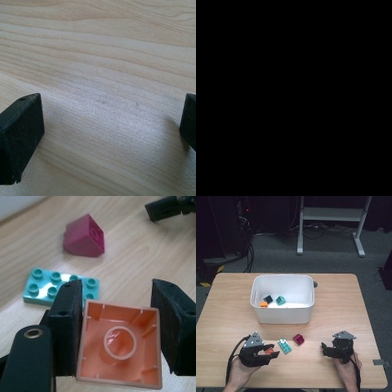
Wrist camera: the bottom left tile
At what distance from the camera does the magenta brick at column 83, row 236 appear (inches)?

About 8.1 in from the camera.

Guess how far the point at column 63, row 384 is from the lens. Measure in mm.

161 mm.

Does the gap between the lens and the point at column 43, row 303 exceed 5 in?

Yes.

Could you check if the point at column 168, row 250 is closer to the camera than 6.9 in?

No.

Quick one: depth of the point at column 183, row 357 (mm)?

73 mm or so.

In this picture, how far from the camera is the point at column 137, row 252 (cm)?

Somewhere near 24.7 cm.

